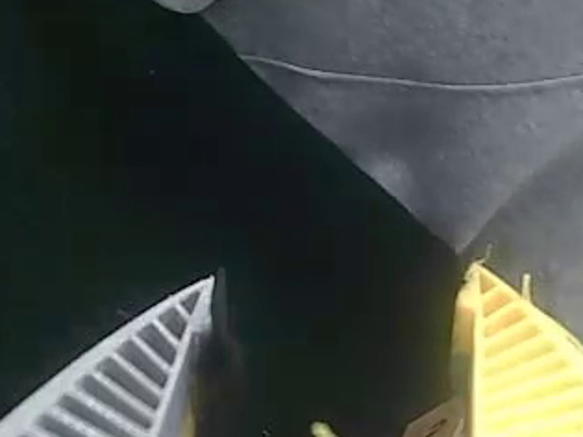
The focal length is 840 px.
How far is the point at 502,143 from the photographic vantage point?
0.46 metres

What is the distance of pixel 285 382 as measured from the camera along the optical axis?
14.24 inches

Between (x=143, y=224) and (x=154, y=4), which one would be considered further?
(x=154, y=4)

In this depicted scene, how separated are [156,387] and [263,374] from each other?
253 millimetres

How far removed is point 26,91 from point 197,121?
92 millimetres

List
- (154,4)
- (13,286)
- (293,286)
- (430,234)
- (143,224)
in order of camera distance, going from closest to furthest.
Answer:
(13,286)
(143,224)
(293,286)
(154,4)
(430,234)

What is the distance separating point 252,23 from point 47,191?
178 mm

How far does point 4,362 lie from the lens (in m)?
0.28

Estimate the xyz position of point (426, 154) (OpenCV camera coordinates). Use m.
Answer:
(0.078, -0.037, 0.483)

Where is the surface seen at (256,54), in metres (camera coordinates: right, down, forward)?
(-0.020, -0.094, 0.477)

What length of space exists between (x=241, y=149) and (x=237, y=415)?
149 mm

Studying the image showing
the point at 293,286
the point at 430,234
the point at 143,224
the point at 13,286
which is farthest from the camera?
the point at 430,234

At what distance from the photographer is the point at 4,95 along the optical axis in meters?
0.34

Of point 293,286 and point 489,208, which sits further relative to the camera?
point 489,208

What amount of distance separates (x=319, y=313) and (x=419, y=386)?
0.219ft

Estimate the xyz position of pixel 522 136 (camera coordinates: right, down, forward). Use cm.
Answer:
(12.7, -4.5, 45.6)

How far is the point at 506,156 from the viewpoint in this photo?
1.541ft

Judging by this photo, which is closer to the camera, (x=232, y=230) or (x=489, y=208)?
(x=232, y=230)

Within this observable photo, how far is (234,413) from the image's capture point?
1.094 ft

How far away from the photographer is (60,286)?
31.1 centimetres

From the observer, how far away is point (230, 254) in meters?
0.38

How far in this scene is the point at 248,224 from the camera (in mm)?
403

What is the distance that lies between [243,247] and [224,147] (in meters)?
0.06
